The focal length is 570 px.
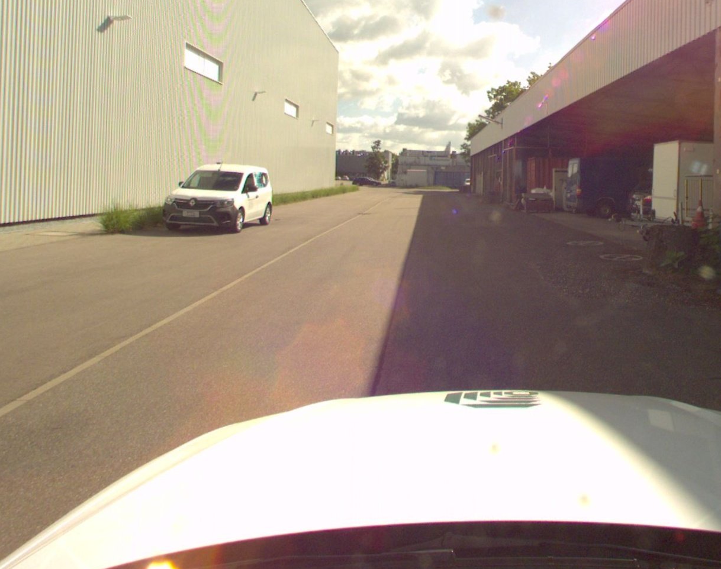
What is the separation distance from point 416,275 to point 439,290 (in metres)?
1.33

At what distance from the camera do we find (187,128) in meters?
24.4

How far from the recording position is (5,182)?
1517 cm

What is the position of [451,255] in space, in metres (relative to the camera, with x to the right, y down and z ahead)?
(1.83, -0.54, 11.27)

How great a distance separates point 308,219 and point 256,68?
1499cm

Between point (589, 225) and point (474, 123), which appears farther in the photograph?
point (474, 123)

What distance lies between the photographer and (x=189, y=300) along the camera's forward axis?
8215 mm

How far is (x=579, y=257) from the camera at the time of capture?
1023 centimetres

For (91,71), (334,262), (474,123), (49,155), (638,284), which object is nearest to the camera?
(638,284)

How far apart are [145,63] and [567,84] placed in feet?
47.2

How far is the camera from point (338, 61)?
58.9 m

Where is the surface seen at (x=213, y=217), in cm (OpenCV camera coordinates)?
(-348, -174, 1542)

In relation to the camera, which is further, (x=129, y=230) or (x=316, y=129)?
(x=316, y=129)

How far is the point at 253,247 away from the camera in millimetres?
13480

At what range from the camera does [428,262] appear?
10.6 meters

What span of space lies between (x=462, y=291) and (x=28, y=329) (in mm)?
4685

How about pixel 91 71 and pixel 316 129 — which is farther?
pixel 316 129

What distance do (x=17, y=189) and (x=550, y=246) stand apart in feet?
41.7

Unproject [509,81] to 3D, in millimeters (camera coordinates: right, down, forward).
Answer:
(18349, -24427, 66100)

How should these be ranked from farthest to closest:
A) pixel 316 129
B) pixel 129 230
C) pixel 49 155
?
pixel 316 129 > pixel 49 155 > pixel 129 230

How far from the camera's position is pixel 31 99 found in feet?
51.1

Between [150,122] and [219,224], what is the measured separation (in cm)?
816

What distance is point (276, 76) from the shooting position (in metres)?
36.6
